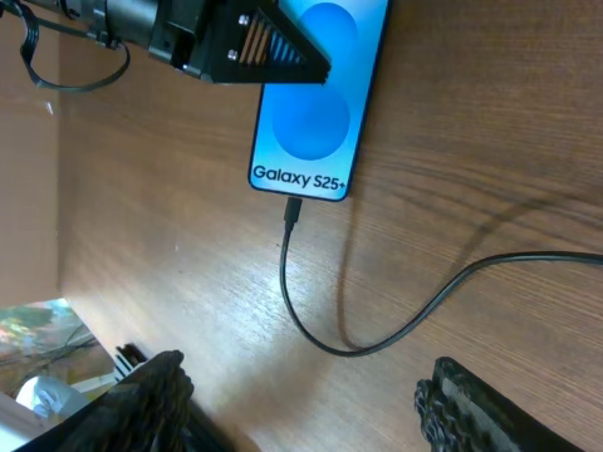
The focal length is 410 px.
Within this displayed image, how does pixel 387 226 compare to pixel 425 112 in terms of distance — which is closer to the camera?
pixel 425 112

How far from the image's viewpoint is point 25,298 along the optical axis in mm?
822

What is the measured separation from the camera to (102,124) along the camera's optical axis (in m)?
0.644

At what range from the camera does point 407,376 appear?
28.7 centimetres

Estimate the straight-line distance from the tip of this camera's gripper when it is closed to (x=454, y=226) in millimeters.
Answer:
190

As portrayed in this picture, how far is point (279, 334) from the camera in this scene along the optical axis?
0.381m

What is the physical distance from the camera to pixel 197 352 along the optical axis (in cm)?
48.8

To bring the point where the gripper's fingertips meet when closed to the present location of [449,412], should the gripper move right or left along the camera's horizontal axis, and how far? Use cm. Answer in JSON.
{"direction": "right", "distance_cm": 2.8}

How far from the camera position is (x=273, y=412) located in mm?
396

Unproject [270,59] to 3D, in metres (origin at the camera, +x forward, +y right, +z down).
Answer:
(0.253, -0.019, -0.103)

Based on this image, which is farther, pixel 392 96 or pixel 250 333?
pixel 250 333

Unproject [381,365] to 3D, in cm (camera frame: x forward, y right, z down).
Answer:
(30.2, 5.9, 10.4)

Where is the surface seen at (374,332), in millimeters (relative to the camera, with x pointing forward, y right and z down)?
(304, 55, 79)

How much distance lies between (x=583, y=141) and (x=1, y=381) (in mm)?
2485

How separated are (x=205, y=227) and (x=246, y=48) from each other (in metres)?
0.248

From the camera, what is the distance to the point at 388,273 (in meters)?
0.292

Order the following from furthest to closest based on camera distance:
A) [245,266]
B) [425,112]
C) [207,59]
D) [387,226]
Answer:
[245,266]
[387,226]
[425,112]
[207,59]

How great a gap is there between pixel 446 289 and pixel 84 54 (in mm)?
696

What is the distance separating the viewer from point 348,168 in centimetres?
29.6

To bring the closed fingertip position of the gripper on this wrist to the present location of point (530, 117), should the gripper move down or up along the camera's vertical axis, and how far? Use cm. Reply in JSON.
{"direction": "up", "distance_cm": 9.4}

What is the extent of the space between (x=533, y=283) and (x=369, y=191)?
0.403 ft

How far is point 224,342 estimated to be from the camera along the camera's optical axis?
447 millimetres

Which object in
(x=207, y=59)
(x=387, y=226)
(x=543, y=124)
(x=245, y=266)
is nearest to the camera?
(x=543, y=124)

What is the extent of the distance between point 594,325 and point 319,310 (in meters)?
0.193

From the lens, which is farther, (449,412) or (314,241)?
(314,241)

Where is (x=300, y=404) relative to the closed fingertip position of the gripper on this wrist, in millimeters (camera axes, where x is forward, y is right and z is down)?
(272, -2, 127)

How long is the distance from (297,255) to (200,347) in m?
0.206
